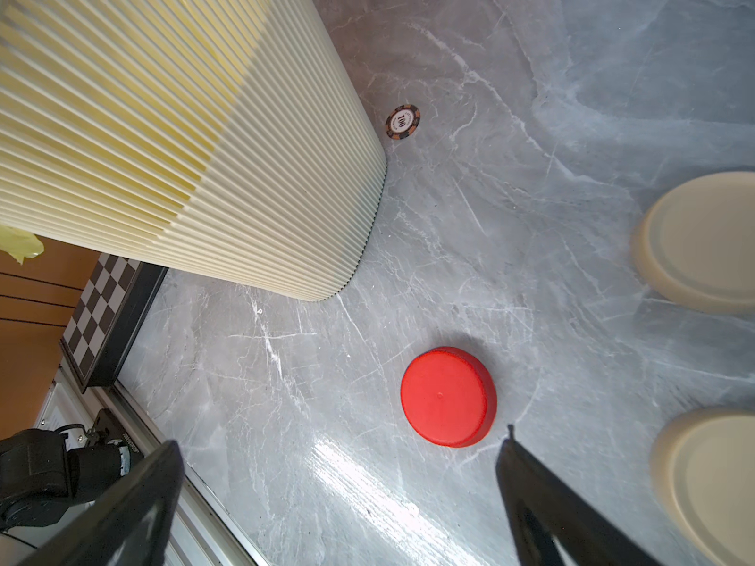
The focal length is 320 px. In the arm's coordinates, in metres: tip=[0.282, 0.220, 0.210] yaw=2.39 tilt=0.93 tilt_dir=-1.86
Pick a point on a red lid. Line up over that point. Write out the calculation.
Red lid: at (448, 394)
Going straight down, the gripper lands at: (456, 421)
Gap right in the picture ≈ -0.004 m
Gap up in the picture ≈ 0.018 m
Picture right, in the arm's axes = (cos(yaw), sin(yaw)) = (cos(2.39), sin(2.39)) = (-0.731, 0.683)
Picture up, in the arm's axes = (-sin(yaw), cos(yaw)) = (-0.683, -0.731)
Move = gap right * picture right + gap up * picture up = -0.004 * (-0.731, 0.683) + 0.018 * (-0.683, -0.731) = (-0.009, -0.016) m
Target = tip + move = (0.282, 0.220) + (-0.009, -0.016) = (0.273, 0.204) m
Distance to move = sqrt((-0.009)^2 + (-0.016)^2) = 0.018 m
Already lined up (within 0.02 m)? 0.018 < 0.02, so yes
